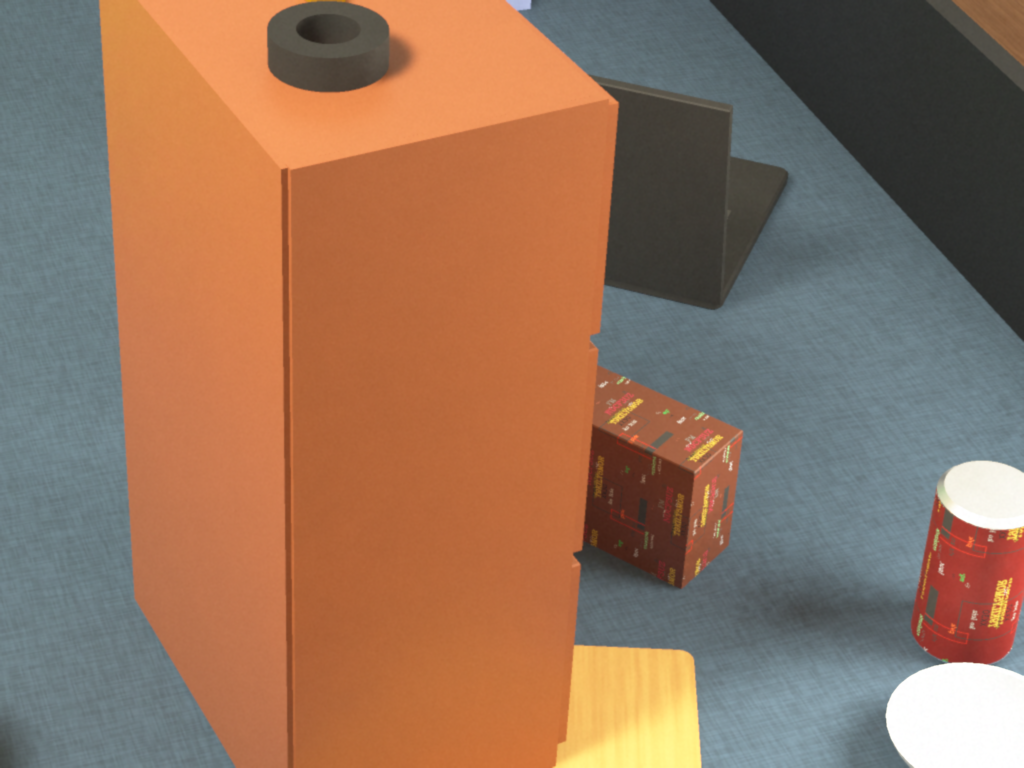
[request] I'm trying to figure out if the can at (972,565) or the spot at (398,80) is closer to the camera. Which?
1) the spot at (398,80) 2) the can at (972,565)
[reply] 1
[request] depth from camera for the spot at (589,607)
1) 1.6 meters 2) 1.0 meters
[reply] 1
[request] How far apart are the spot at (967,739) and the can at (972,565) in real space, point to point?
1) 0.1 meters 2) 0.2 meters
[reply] 1
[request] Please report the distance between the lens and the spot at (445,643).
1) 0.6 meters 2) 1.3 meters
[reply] 2
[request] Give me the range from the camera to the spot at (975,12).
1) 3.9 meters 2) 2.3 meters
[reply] 1
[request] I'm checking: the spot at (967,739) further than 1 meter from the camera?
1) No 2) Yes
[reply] 2
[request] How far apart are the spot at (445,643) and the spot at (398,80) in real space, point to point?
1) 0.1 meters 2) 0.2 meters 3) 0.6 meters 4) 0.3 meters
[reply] 4
